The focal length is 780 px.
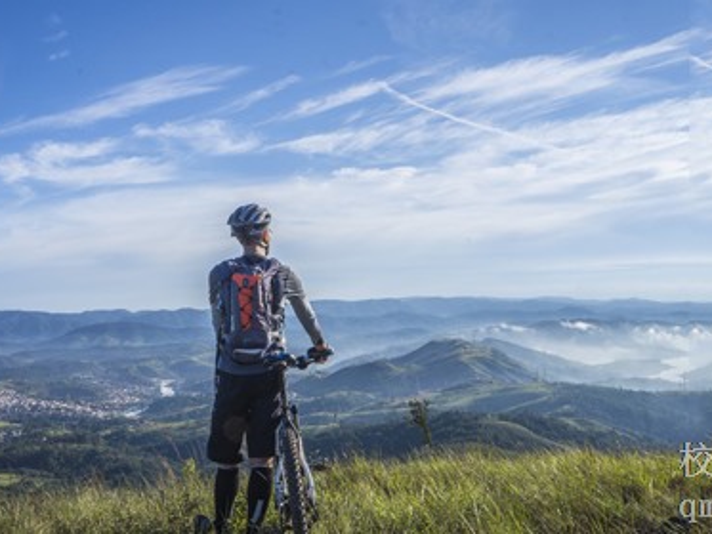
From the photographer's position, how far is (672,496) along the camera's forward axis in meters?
7.40

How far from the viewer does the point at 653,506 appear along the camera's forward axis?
7.24 m

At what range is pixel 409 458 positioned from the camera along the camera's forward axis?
11707 millimetres

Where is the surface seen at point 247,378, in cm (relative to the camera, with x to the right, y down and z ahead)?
(-100, 102, 703)

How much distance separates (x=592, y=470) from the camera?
28.2ft

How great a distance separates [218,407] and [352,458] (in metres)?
4.28

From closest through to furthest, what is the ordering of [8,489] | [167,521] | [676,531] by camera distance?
[676,531] < [167,521] < [8,489]

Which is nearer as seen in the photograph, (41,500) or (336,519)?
(336,519)

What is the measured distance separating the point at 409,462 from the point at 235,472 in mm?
4532

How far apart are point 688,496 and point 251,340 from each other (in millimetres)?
4316

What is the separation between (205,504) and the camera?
8.26m

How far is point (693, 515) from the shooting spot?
6.89 meters

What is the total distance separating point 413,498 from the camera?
8016mm

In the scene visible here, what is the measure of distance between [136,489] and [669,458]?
6544 mm

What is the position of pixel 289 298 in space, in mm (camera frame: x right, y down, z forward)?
(-637, 302, 7273)

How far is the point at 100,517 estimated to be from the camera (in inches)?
313

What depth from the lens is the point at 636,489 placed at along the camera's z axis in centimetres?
770

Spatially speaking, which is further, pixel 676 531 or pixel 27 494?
pixel 27 494

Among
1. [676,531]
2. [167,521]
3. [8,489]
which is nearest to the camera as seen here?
[676,531]

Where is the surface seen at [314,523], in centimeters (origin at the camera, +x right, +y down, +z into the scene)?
(-41, 244, 737)

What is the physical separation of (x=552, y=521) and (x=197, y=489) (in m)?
3.95

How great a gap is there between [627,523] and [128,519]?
4.84m

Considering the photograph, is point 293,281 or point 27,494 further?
point 27,494
